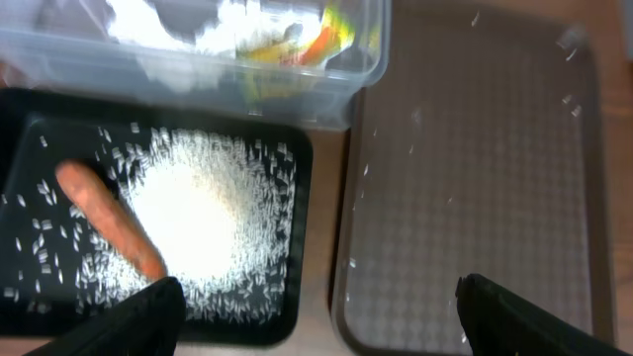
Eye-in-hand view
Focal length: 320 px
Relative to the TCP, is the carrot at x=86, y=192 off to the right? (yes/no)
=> no
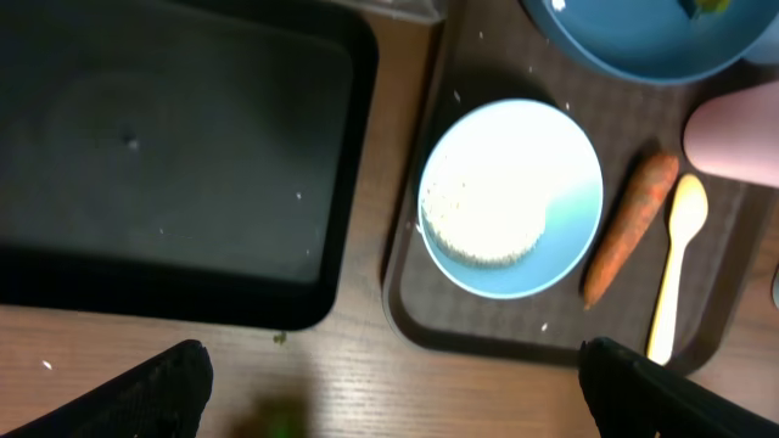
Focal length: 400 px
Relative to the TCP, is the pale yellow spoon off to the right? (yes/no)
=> yes
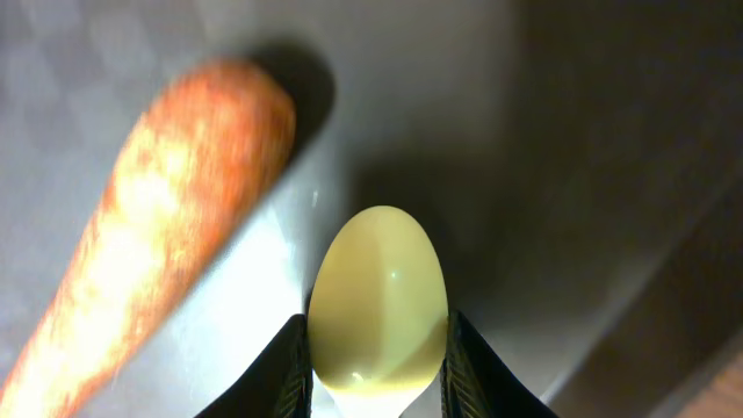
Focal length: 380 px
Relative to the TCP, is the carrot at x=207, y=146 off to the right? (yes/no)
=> no
